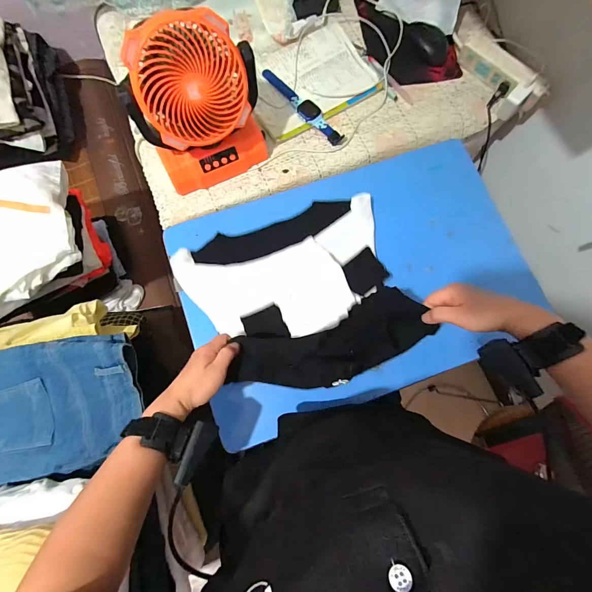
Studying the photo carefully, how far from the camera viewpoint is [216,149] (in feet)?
1.826

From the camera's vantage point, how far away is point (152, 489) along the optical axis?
0.320 metres

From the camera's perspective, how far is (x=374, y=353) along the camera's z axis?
0.451 meters

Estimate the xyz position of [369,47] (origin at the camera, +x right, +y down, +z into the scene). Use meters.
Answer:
(0.160, -0.542, 0.685)

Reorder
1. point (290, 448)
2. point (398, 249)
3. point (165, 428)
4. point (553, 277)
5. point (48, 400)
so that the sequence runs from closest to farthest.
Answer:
1. point (165, 428)
2. point (290, 448)
3. point (48, 400)
4. point (398, 249)
5. point (553, 277)

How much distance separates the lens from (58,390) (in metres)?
0.456

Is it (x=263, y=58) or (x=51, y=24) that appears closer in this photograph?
(x=263, y=58)

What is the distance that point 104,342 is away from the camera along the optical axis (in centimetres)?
44.0

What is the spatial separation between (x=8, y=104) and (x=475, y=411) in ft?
5.417

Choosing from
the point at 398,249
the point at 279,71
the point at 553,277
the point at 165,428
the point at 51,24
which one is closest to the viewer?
the point at 165,428

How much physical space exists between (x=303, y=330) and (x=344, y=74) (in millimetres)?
556

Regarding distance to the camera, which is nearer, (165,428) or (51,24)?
(165,428)

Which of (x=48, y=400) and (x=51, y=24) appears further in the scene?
(x=51, y=24)

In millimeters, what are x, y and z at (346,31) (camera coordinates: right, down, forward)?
(111, -583, 693)

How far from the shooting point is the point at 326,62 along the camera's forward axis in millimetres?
666

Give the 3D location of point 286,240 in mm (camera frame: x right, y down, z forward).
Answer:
(-17, -100, 569)

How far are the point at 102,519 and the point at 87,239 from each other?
0.606 m

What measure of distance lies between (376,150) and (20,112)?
86.6 cm

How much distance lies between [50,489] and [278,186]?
60.5cm

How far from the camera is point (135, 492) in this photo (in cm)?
30.3

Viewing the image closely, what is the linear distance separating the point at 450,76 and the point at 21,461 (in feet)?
3.466

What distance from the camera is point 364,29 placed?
2.297ft

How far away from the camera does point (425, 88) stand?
67.0 cm
